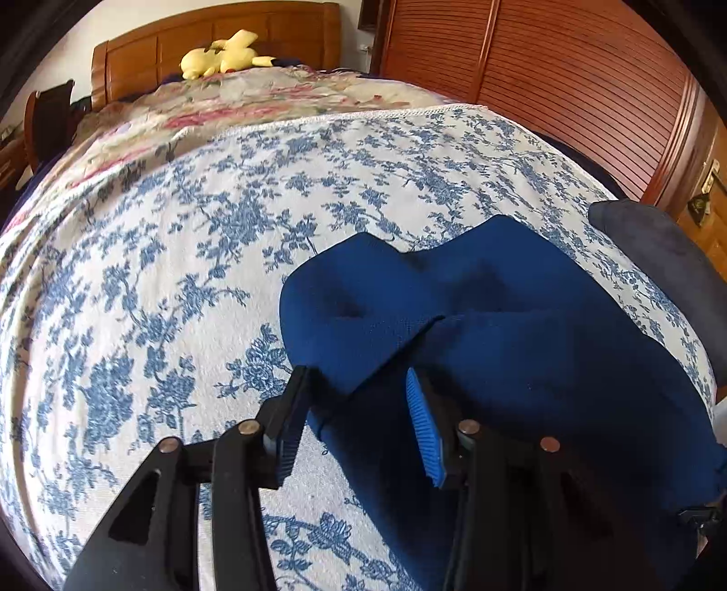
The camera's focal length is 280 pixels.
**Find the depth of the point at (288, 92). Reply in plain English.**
720 mm, roughly.

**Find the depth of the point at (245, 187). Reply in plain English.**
269 mm, roughly.

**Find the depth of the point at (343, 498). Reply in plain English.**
105 mm, roughly.

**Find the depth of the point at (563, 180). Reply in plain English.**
380 mm, roughly.

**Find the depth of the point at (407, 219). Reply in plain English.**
251 mm, roughly.

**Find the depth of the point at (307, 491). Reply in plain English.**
106 mm, roughly.

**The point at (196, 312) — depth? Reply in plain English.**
It's 164 mm away.

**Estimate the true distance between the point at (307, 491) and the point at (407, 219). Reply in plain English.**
Close to 230 mm.

